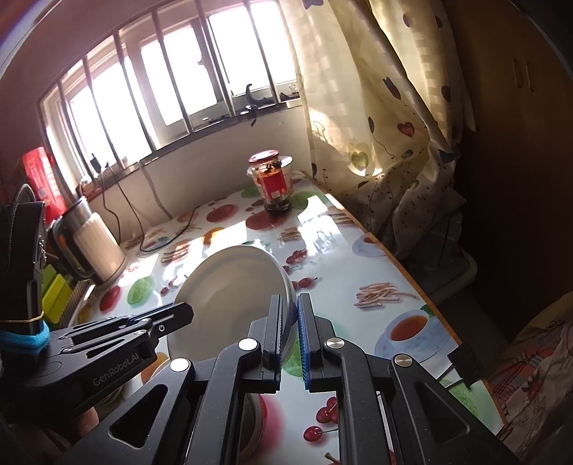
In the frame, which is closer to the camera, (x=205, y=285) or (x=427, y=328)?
(x=205, y=285)

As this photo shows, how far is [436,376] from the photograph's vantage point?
159 millimetres

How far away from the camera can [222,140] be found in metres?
0.60

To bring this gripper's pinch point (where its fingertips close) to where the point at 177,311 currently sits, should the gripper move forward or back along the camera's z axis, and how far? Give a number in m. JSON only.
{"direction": "forward", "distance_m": 0.023}

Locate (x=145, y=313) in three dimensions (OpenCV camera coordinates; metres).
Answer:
(-0.111, 0.056, 0.142)

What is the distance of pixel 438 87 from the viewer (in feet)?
1.48

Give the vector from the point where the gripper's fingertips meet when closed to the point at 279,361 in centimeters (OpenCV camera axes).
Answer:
(-0.4, 0.8, -5.5)

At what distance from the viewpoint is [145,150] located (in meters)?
0.56

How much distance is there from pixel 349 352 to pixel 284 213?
42.8 centimetres

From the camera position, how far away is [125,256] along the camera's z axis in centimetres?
52.4

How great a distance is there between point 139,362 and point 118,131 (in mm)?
768

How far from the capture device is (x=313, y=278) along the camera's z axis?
1.047 ft

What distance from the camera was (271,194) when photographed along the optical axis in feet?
1.50

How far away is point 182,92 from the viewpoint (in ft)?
1.62

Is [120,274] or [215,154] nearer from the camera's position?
[120,274]

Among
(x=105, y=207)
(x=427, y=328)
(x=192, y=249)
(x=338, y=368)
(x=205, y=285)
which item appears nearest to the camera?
(x=338, y=368)

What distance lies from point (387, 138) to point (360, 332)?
0.49 metres

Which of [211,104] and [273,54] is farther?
[211,104]

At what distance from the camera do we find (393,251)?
546 millimetres

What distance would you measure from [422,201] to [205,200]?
64.3 centimetres

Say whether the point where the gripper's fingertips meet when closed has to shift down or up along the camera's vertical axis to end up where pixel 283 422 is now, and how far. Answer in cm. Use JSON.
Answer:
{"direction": "down", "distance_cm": 14.9}

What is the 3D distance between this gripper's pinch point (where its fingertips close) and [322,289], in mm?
180

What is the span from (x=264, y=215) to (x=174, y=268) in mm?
233

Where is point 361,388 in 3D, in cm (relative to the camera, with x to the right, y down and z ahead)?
(2.3, 4.4, 5.3)

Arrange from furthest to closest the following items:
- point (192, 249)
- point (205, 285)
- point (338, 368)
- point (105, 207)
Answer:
point (105, 207)
point (192, 249)
point (205, 285)
point (338, 368)

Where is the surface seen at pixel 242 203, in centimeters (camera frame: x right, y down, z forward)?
(-11.9, -10.9, 58.8)

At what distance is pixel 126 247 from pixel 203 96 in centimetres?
56.9
